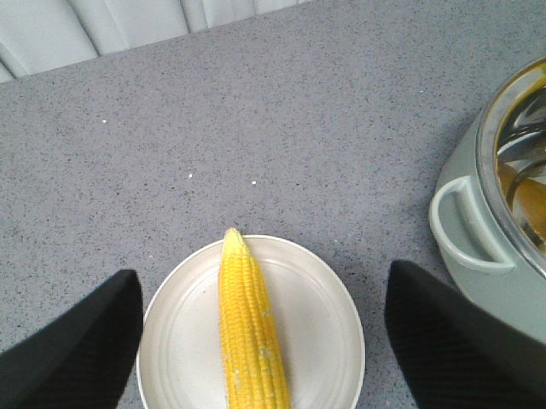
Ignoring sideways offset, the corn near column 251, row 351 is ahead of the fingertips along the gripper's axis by 17 cm.
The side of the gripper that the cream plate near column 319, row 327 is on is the right.
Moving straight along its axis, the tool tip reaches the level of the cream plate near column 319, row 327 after 21 cm.
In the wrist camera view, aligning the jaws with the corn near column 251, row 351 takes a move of 0 cm to the left and 18 cm down.
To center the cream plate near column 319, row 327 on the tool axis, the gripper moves 6 cm to the right and 19 cm down.
